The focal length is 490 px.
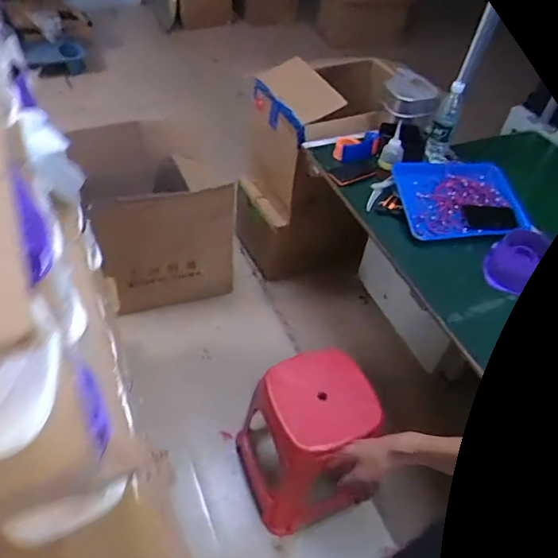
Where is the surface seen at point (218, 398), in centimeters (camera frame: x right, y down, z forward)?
(-20.0, 39.8, 163.7)

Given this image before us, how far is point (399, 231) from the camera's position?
3.910 feet

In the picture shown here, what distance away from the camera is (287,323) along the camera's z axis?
5.934ft

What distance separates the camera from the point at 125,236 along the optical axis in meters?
1.549

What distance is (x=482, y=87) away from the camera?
1.348 m

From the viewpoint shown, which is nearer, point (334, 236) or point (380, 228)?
point (380, 228)

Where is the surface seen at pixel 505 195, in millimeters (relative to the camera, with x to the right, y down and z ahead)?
(581, -213, 1258)

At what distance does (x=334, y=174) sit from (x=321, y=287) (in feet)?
2.473

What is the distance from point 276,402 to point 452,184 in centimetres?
72.1

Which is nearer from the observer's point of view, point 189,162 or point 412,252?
point 412,252

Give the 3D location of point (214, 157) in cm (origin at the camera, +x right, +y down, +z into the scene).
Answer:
(-23.4, -43.8, 177.8)

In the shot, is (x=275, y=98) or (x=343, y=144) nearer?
(x=343, y=144)

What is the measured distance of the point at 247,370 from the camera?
170.8cm

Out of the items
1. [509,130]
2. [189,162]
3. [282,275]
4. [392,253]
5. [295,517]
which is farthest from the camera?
[282,275]

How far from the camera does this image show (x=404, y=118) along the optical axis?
4.546 ft

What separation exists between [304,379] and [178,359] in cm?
60.3

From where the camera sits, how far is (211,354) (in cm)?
171.7

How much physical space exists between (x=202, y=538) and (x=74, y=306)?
39.88 inches

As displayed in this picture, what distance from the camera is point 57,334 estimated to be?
1.443ft

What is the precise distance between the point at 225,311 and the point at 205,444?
0.488 m

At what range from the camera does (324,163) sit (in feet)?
4.519

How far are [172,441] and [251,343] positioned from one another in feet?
1.421

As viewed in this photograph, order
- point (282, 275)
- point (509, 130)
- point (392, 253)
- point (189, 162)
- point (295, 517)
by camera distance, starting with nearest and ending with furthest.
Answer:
point (392, 253), point (295, 517), point (509, 130), point (189, 162), point (282, 275)
